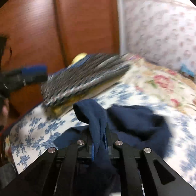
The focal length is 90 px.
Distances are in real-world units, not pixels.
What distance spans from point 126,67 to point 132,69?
746mm

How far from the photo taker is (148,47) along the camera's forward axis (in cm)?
149.7

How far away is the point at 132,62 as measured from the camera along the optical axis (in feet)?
3.56

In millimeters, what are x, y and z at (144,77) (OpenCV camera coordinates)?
(475, -212, 856)

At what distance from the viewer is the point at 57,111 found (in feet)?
0.77

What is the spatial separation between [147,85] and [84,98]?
2.254 feet

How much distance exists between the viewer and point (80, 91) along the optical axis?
24.3 cm

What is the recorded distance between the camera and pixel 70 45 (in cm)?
72.3

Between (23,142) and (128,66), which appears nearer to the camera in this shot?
(23,142)

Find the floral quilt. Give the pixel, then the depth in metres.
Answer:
(40, 128), 0.230 metres

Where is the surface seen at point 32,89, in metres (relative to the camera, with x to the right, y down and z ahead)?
(-0.587, -0.083, 0.684)

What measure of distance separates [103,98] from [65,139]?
0.17 m

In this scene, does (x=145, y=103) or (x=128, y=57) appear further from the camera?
(x=128, y=57)

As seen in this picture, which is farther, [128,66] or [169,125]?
[128,66]

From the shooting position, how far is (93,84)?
0.26 metres

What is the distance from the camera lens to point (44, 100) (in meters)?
0.21

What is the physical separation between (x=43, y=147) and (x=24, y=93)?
702 millimetres

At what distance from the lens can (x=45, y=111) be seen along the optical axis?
0.915 feet
